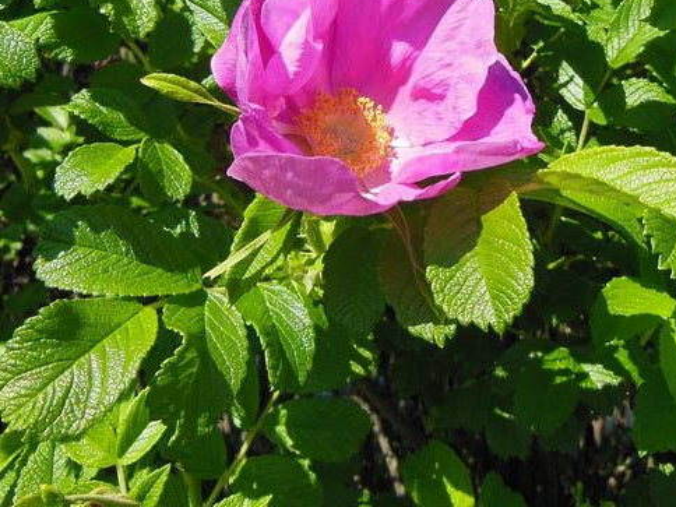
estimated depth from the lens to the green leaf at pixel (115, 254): 34.2 centimetres
